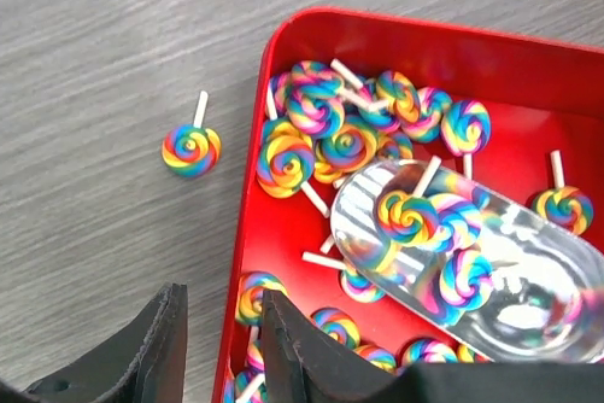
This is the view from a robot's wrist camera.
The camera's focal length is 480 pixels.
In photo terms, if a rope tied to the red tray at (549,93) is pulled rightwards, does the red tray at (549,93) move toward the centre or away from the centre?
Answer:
away from the centre
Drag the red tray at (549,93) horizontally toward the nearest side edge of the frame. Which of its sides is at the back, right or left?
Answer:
left
